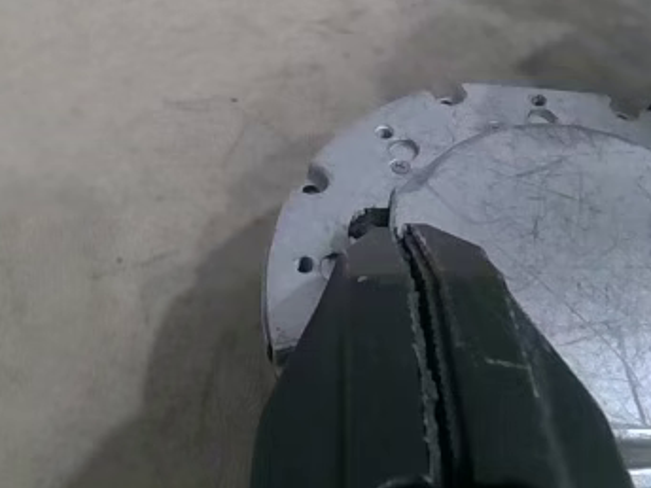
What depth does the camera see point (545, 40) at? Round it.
Point (545, 40) sits about 0.21 metres away.
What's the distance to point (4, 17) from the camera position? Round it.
About 0.20 metres.
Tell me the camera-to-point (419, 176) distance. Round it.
Estimated at 0.12 metres.
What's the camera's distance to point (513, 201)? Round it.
0.12 metres, roughly.
